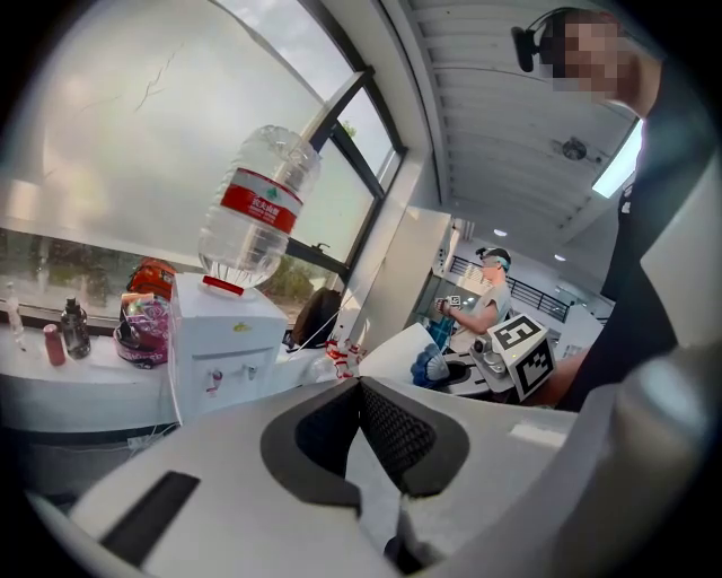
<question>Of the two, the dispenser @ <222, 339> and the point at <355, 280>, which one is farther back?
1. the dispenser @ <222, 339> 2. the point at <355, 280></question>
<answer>2</answer>
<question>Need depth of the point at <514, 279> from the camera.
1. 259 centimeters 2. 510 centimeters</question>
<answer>2</answer>
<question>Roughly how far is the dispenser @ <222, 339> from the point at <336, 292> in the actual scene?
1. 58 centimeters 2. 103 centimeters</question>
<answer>2</answer>
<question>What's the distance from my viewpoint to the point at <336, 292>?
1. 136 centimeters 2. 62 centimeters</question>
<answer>1</answer>
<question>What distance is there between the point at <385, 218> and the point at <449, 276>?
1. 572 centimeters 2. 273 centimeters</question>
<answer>1</answer>
